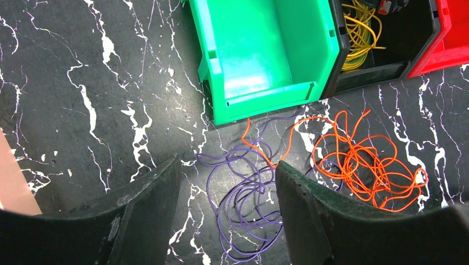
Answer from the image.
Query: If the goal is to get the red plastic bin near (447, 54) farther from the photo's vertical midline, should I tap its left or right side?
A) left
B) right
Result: A)
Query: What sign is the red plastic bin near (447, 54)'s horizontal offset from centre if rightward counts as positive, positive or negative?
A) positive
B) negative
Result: A)
